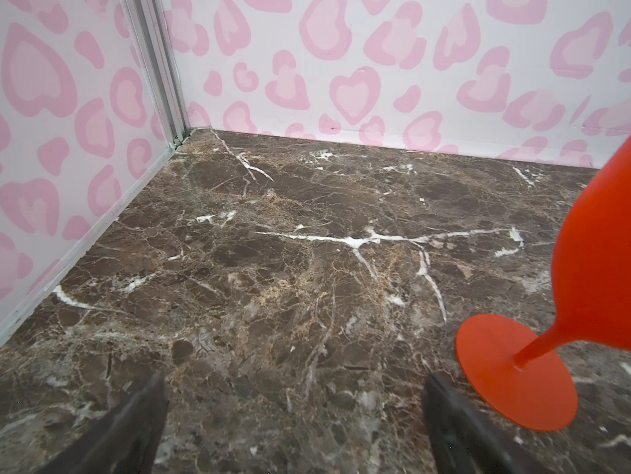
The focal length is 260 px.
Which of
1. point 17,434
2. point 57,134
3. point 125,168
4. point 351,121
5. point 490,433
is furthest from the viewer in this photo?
point 351,121

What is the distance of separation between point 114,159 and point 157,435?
0.373 meters

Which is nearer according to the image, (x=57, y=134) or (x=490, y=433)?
(x=490, y=433)

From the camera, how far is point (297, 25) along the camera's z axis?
35.6 cm

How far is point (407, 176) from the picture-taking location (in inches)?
14.42

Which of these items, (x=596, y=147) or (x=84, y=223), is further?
(x=596, y=147)

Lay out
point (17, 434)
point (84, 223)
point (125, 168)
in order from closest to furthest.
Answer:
point (17, 434) < point (84, 223) < point (125, 168)

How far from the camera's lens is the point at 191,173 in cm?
33.3

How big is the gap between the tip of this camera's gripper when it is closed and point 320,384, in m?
0.099

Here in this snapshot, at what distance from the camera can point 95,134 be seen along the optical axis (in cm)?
30.5

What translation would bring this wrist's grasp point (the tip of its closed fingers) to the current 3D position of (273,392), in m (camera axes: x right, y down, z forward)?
(-0.019, 0.046, 0.082)

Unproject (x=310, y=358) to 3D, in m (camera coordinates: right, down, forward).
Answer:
(-0.005, 0.083, 0.193)

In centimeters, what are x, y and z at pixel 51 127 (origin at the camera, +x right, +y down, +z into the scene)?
(-27.8, -10.8, 25.3)

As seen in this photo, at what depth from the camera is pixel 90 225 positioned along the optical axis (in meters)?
0.313

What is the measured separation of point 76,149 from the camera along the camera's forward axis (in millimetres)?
283

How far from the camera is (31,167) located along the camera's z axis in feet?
0.782

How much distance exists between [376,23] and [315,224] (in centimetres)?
26.4

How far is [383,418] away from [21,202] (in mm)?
364

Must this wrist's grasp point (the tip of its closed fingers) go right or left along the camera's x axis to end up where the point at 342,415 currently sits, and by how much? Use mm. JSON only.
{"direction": "right", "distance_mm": 26}

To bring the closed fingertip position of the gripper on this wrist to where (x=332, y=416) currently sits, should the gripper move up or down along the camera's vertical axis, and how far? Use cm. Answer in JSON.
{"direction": "down", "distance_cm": 5.6}

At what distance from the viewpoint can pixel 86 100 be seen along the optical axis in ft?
0.945

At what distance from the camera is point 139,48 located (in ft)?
1.164

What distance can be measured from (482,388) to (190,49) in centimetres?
50.3

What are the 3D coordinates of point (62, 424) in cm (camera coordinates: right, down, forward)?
(-15.6, 10.8, 14.9)

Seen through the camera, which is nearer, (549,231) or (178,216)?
(178,216)

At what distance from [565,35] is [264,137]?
1.296 feet

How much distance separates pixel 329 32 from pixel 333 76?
5.0 centimetres
